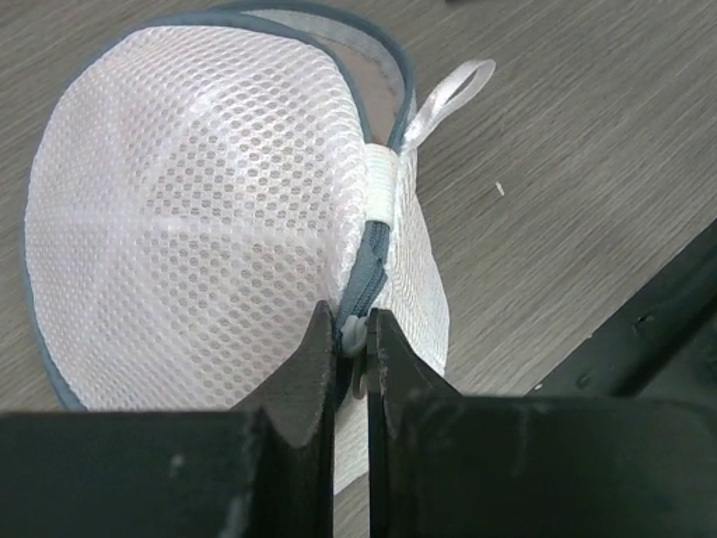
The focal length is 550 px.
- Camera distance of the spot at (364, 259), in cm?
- Depth: 14.4 centimetres.
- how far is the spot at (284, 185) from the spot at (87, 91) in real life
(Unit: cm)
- About 9.9 centimetres apart.
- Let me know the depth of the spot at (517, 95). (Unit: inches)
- About 13.1 inches from the camera.
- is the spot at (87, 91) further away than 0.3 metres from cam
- Nope.
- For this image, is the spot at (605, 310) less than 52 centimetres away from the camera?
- Yep.
